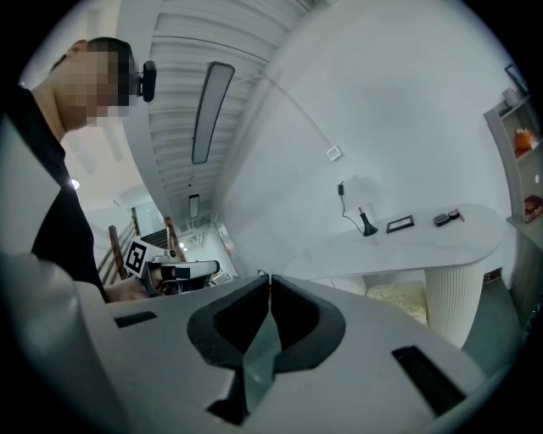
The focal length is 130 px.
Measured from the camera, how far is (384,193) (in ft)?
2.187

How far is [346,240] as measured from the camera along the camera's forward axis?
83.5 cm

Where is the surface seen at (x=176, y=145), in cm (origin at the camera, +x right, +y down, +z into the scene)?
(-131.5, -97.1, 139.1)

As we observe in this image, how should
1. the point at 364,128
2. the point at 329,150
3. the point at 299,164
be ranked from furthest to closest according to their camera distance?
the point at 299,164 > the point at 329,150 > the point at 364,128

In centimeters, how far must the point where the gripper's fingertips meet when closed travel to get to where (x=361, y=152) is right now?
96.6

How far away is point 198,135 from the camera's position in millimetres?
1104

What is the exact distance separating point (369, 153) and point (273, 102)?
3.387 feet

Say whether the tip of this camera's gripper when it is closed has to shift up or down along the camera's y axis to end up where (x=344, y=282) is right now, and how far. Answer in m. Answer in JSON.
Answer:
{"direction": "down", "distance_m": 0.343}

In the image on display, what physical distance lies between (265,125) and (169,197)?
2.543 m

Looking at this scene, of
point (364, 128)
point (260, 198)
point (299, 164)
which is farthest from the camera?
point (260, 198)

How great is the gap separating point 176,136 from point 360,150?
1999 mm

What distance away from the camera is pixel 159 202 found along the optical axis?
6.627 feet

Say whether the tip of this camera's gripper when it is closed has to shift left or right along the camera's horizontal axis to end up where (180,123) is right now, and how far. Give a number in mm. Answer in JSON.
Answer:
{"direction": "left", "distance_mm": 1080}

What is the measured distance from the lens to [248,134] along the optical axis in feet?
4.889

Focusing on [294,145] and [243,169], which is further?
[243,169]

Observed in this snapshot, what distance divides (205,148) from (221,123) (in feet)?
1.588

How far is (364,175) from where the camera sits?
2.408ft

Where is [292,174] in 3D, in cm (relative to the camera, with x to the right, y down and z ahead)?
(20.2, -40.5, 120.6)

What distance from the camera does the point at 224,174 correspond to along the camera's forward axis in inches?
94.23

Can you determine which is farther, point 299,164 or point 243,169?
point 243,169

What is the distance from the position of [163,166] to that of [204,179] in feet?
3.145

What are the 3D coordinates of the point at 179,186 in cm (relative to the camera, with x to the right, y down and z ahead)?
(-189.6, -59.4, 227.5)

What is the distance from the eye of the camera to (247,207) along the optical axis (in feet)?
6.937

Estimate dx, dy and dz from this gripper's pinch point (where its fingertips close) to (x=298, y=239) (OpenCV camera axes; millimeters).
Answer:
(313, 220, 1329)

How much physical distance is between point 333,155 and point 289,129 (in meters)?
0.494

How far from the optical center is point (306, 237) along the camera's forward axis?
1.329 meters

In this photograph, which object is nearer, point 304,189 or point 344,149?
point 344,149
